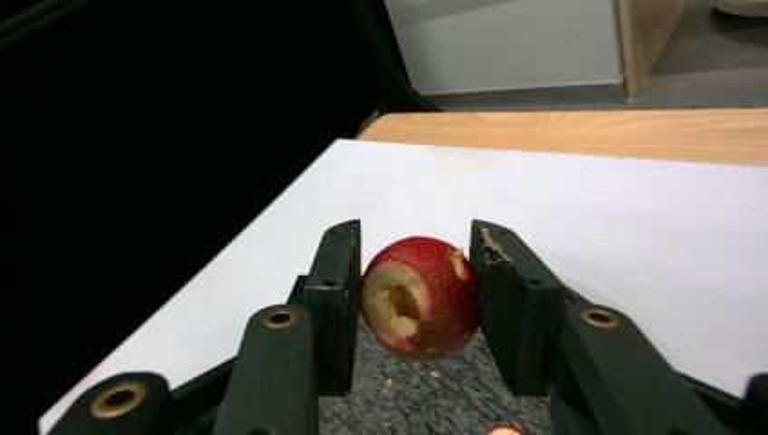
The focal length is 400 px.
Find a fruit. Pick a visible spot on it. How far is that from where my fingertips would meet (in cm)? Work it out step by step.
Where the fingertips would meet: pixel (414, 240), depth ≈ 11.2 cm
Fruit: pixel (419, 294), depth ≈ 8.4 cm
Forward = object depth - fingertip depth = 8.4 - 11.2 = -2.8 cm
Right of the fingertips ≈ -0.1 cm
Down from the fingertips ≈ 1.0 cm
Total distance = √(forward² + right² + down²) = √((-2.8)² + (-0.1)² + 1.0²) = 3.0 cm
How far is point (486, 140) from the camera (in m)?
0.454
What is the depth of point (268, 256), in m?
0.461
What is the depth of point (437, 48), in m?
1.366
